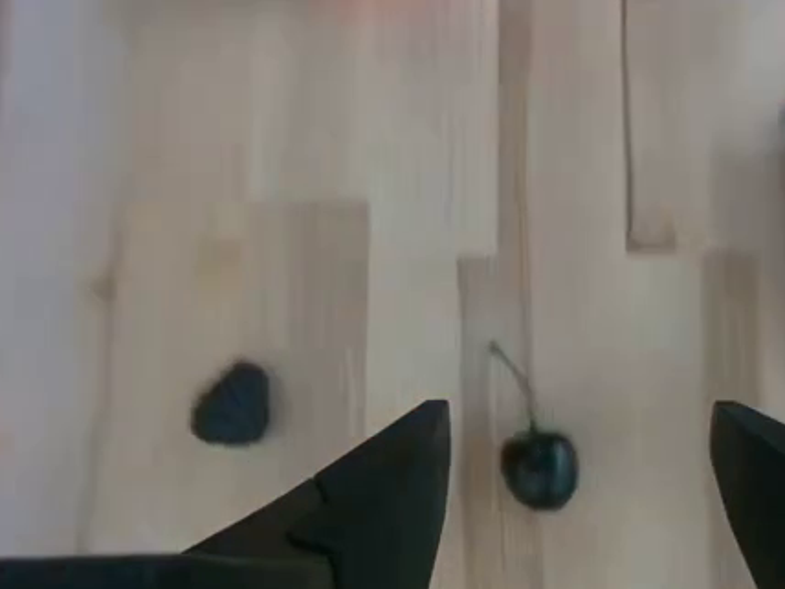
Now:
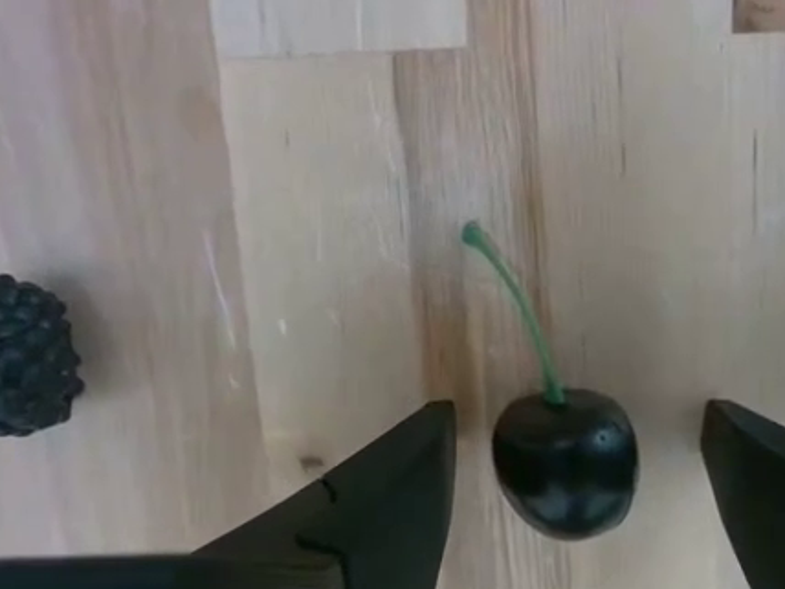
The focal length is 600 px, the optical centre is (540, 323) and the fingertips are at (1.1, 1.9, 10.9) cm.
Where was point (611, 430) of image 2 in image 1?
[566, 449]
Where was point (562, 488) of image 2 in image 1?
[538, 475]
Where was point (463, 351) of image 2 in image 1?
[484, 414]
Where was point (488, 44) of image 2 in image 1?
[507, 255]
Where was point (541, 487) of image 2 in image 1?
[527, 474]
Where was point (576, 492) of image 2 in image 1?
[545, 477]
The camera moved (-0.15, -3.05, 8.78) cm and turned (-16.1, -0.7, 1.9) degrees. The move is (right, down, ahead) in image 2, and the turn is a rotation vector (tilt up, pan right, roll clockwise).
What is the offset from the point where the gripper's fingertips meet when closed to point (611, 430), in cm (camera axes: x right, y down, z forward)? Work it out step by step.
In image 1: (566, 449)
Lens distortion: small
With the camera's turn undone = (566, 449) rotated by (16.1, 0.7, -1.9) degrees = (574, 278)
Disparity in y = 278 − 430 = -152 px
Pixels from centre = 278 − 323 = -45 px
Depth = (focal length × move down − pixels from centre × move ahead) / disparity = (600 × (-3.05) − (-45) × 8.78) / (-152) = (-1830 − (-395.1)) / (-152) = -1434.9 / (-152) = 9.4 cm
Right of the camera = (x − centre x) × depth / focal length = (611 − 540) × 9.4 / 600 = 1.1 cm
Down from the camera = (y − centre y) × depth / focal length = (430 − 323) × 9.4 / 600 = 1.7 cm
From the fingertips = (right, down, depth) − fingertips = (1.1, 1.7, 9.4) − (1.1, 1.9, 10.9) = (0.0, -0.2, -1.5) cm
Between the fingers? yes
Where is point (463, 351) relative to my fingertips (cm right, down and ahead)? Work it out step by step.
In image 1: (484, 414)
Lens distortion: small
With the camera's turn undone = (484, 414) rotated by (16.1, 0.7, -1.9) degrees = (492, 246)
Disparity in y = 246 − 351 = -105 px
Pixels from centre = 246 − 323 = -77 px
Depth = (focal length × move down − pixels from centre × move ahead) / disparity = (600 × (-3.05) − (-77) × 8.78) / (-105) = (-1830 − (-676.06)) / (-105) = -1153.94 / (-105) = 11.0 cm
Right of the camera = (x − centre x) × depth / focal length = (463 − 540) × 11.0 / 600 = -1.4 cm
Down from the camera = (y − centre y) × depth / focal length = (351 − 323) × 11.0 / 600 = 0.5 cm
From the fingertips = (right, down, depth) − fingertips = (-1.4, 0.5, 11.0) − (1.1, 1.9, 10.9) = (-2.5, -1.4, 0.1) cm
Between the fingers? maybe
